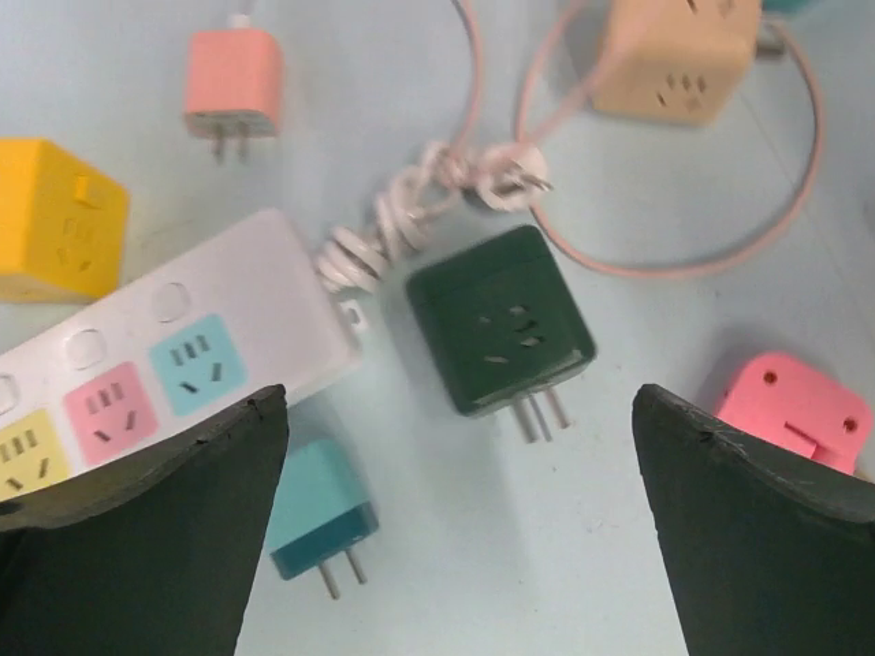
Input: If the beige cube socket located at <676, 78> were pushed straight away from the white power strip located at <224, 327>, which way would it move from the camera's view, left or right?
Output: right
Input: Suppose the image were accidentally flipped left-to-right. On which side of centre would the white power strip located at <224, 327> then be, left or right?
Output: right
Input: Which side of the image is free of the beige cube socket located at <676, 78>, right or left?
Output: left
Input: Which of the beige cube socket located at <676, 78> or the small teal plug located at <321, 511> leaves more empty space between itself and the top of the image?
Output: the small teal plug
